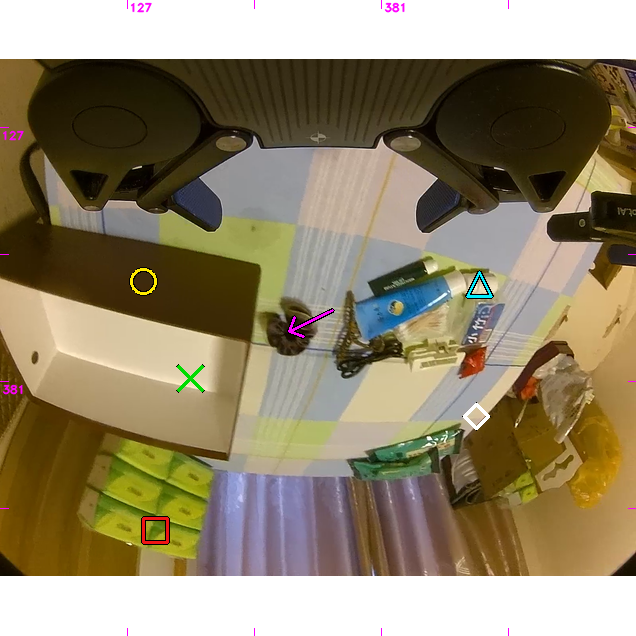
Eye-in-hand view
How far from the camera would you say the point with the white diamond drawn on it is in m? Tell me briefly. Roughly 0.566 m.
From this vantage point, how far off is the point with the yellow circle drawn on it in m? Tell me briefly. The camera is 0.233 m from the point with the yellow circle drawn on it.
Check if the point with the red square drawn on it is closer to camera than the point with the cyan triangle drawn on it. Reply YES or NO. NO
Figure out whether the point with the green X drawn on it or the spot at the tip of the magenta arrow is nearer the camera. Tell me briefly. Closer: the spot at the tip of the magenta arrow
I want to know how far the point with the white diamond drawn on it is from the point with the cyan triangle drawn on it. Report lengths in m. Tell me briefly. Around 0.401 m.
